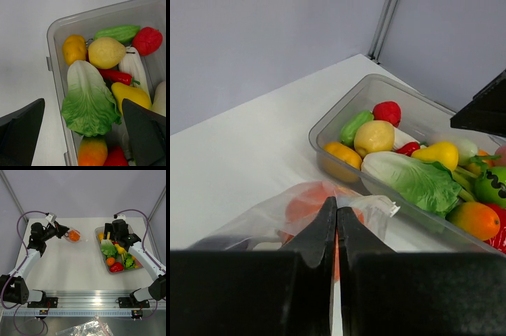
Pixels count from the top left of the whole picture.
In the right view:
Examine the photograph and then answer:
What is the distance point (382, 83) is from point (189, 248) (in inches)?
19.95

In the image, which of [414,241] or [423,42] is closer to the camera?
[414,241]

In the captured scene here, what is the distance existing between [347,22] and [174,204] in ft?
1.95

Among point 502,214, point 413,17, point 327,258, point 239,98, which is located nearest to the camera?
point 327,258

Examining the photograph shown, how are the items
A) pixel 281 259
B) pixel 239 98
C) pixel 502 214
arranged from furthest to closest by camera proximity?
pixel 239 98 → pixel 502 214 → pixel 281 259

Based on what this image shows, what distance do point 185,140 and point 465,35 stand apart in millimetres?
718

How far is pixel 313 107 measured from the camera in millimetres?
656

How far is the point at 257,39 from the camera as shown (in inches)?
21.09

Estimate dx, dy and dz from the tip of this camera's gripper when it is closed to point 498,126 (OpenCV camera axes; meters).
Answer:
(0.172, -0.065, 0.139)

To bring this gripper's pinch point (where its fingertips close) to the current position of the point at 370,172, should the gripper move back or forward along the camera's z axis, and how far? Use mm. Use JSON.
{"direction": "forward", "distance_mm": 319}

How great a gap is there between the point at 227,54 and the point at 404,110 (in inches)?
15.81

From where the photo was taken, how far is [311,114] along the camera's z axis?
0.64 metres

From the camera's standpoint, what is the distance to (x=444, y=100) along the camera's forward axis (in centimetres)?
82.7

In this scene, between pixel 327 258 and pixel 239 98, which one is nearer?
pixel 327 258

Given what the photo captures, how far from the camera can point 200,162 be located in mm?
499

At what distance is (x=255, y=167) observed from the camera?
0.52 meters

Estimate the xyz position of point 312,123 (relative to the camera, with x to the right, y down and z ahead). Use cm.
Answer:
(-5.8, -10.1, 62.1)

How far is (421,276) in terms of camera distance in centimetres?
3.2

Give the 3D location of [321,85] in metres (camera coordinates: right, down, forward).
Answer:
(-0.045, -0.215, 0.715)

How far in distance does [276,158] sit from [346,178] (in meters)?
0.15

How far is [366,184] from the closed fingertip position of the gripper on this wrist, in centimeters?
33.0

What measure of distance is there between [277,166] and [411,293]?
51.4cm

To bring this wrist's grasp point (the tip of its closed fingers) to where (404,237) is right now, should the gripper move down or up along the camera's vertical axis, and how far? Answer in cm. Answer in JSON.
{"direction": "down", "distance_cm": 10.5}

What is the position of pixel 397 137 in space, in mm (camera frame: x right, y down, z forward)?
(124, -64, 571)

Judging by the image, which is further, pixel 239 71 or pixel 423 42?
pixel 423 42

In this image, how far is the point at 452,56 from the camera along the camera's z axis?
754 millimetres

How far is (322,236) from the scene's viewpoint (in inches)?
3.68
